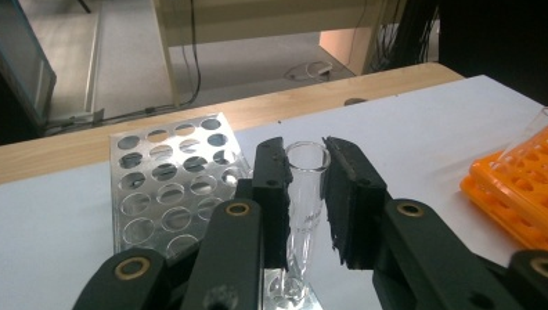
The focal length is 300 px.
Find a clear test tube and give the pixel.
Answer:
[305, 201]

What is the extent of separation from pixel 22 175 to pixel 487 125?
0.597 metres

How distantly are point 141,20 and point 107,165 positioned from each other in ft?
9.164

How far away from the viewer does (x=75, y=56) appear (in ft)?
6.775

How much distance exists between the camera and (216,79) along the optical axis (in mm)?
1819

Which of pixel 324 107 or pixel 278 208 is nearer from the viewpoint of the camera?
pixel 278 208

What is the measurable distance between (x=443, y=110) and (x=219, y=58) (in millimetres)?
1815

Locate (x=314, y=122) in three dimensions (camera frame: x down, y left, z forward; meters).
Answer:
(-0.044, -0.055, 0.406)

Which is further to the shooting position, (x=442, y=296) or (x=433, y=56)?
(x=433, y=56)

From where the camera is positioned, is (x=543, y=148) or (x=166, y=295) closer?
(x=166, y=295)

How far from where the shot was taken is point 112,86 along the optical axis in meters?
1.776

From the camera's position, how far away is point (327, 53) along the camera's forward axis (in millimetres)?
2138

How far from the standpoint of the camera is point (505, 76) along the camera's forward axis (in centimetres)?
107.2

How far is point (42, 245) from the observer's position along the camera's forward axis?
26.0cm

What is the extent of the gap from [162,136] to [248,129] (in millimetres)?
147

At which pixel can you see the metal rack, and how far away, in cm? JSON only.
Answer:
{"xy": [166, 186], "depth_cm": 21.8}

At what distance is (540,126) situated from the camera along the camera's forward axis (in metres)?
0.241

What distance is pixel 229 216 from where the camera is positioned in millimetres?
71

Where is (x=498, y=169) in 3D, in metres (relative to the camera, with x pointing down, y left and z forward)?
(0.014, -0.211, 0.280)
